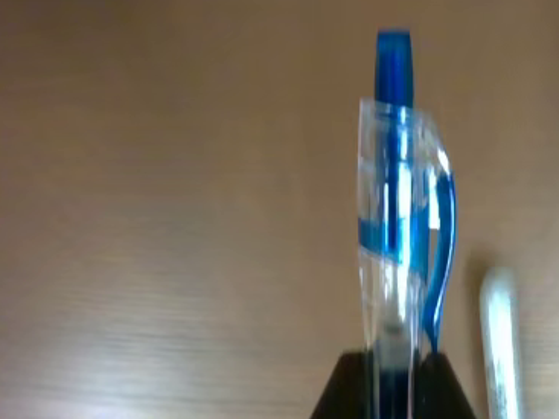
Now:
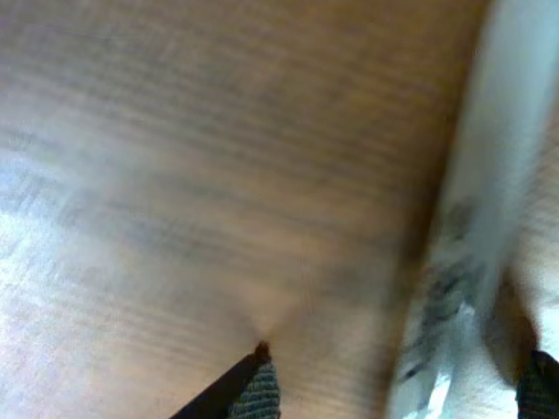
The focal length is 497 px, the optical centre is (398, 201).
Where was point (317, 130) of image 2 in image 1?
[426, 352]
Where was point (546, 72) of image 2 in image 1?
[505, 308]
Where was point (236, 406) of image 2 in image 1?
on the gripper
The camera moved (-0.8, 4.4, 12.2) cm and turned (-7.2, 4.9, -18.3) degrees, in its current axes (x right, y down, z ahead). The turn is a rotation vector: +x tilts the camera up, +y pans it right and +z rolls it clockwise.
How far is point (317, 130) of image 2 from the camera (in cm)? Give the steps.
Same point in image 1: (426, 352)
Lens distortion: small
Corrected for the turn = (426, 352) rotated by (7.2, -4.9, 18.3) degrees = (346, 282)
Parallax in y = 282 - 130 = 152 px
Pixels from centre = 282 - 201 = 81 px
Depth = (focal length * move down - pixels from centre * move ahead) / parallax = (497 * 4.4 - 81 * 12.2) / 152 = (2186.8 - 988.2) / 152 = 1198.6 / 152 = 7.9 cm
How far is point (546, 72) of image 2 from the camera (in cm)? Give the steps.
Same point in image 1: (505, 308)
Lens distortion: small
Corrected for the turn = (505, 308) rotated by (7.2, -4.9, 18.3) degrees = (432, 265)
Parallax in y = 265 - 72 = 193 px
Pixels from centre = 265 - 201 = 64 px
Depth = (focal length * move down - pixels from centre * move ahead) / parallax = (497 * 4.4 - 64 * 12.2) / 193 = (2186.8 - 780.8) / 193 = 1406 / 193 = 7.3 cm
